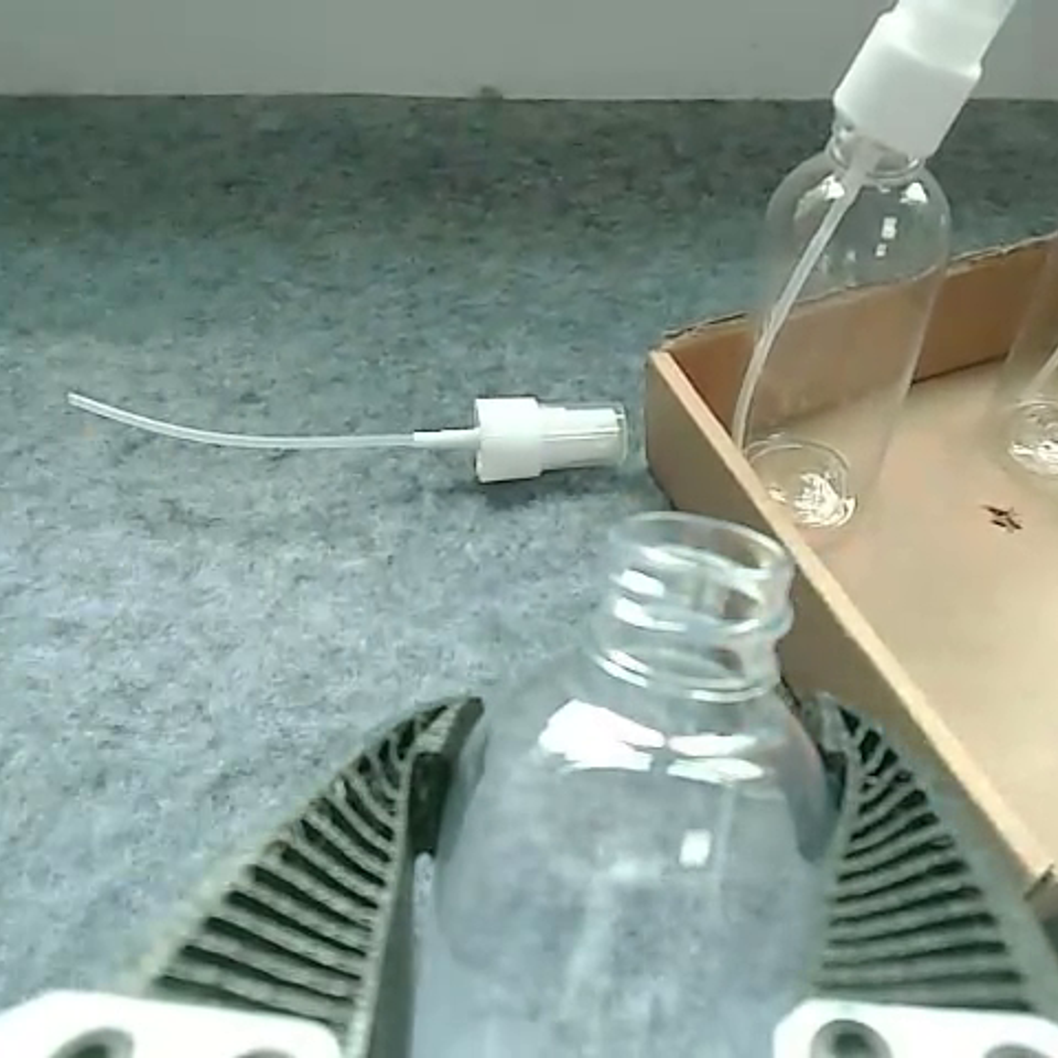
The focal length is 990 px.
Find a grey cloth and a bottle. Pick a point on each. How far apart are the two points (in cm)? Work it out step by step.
Grey cloth: pixel (192, 622), depth ≈ 24.9 cm
Bottle: pixel (629, 902), depth ≈ 9.9 cm
Difference across the image ≈ 10.5 cm
Depth difference = 24.9 - 9.9 = 15.0 cm
Distance = √(difference across the image² + depth difference²) = √(10.5² + 15.0²) = 18.3 cm
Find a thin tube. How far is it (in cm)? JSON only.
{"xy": [865, 155], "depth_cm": 19.9}
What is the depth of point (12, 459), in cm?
28.4
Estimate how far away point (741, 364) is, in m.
0.272
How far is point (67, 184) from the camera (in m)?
0.377
